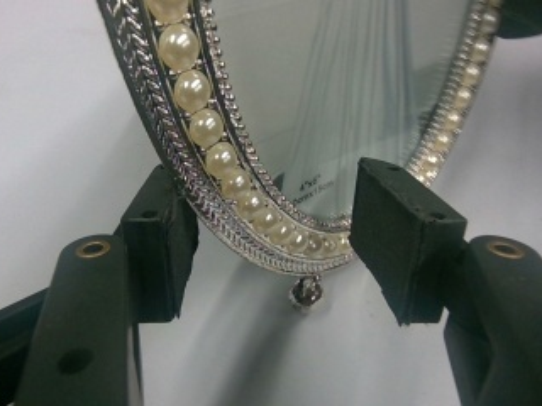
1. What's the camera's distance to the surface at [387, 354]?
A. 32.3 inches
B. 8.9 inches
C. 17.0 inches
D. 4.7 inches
D.
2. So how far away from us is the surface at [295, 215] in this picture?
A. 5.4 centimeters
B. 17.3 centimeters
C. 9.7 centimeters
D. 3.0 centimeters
C.
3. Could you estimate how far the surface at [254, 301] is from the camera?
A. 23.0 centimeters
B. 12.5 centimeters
B.
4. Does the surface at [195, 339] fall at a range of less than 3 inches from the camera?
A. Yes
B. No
B.
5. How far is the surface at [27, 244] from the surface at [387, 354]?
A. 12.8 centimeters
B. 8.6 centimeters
A.
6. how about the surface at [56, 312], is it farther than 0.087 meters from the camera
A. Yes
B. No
B.
